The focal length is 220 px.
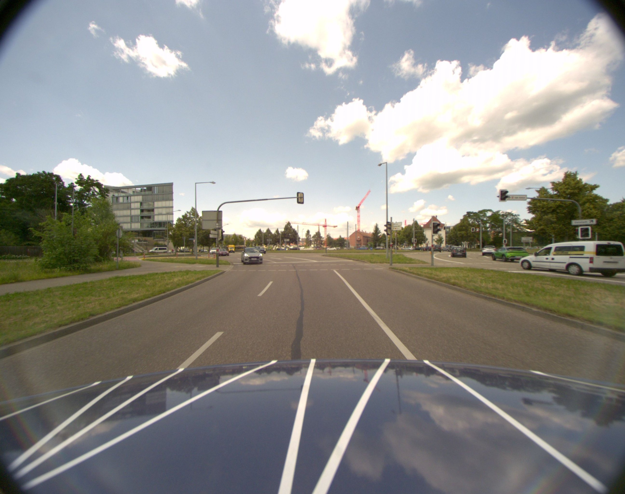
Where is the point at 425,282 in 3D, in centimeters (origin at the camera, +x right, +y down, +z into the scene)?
(444, 130, 868)

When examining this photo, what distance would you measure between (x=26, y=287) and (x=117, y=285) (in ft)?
11.3

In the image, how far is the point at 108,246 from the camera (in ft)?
60.5

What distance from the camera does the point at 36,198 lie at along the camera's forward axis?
122 ft

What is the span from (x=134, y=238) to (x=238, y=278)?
47.3ft

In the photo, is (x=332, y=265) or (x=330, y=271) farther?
(x=332, y=265)

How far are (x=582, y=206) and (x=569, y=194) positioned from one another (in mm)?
1896

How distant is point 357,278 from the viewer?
10883 millimetres

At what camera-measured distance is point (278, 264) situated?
2086 cm

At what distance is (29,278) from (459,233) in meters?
83.7

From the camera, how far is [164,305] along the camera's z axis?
269 inches

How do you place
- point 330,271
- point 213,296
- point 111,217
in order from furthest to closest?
point 111,217 > point 330,271 > point 213,296

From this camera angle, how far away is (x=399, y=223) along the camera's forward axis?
3229 centimetres

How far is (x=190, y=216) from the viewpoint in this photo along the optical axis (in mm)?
62467

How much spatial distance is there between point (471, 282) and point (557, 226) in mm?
28197

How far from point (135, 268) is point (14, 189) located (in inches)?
1695

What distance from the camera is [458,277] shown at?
33.0 ft

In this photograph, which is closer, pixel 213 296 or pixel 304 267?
pixel 213 296

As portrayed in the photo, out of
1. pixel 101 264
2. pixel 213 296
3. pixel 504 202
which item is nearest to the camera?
pixel 213 296

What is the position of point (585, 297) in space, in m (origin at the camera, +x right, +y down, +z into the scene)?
(7.40, 1.31, 5.98)

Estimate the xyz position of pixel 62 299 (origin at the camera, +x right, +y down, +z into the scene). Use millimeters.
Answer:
(-8102, 1621, 7081)

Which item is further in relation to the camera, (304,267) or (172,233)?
(172,233)

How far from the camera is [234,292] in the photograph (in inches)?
331
